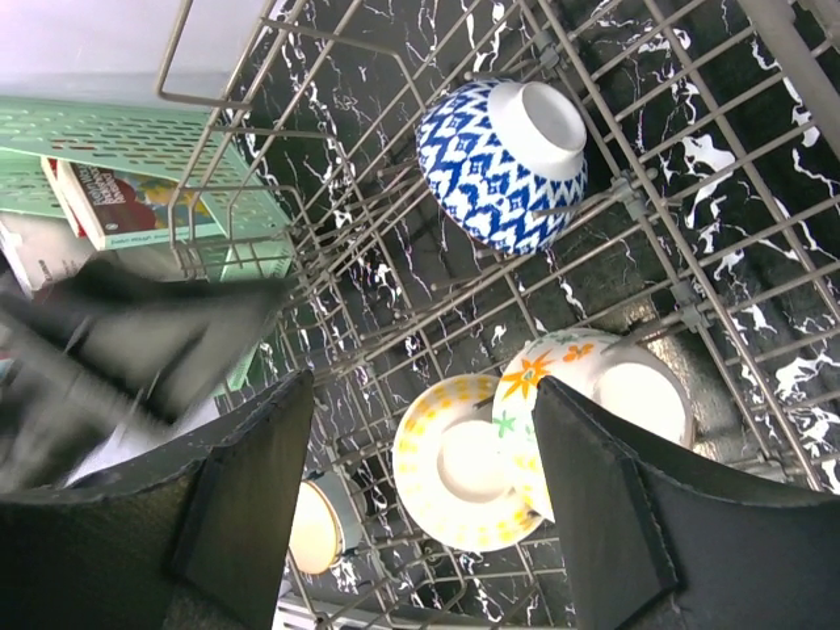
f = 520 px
the blue-and-white patterned bowl width (real) (millimetres)	98
foreground pick, the blue-and-white patterned bowl vs the dish rack	blue-and-white patterned bowl
the blue-and-white patterned bowl at pixel (500, 145) / the dish rack at pixel (383, 324) distance (millimetres)	308
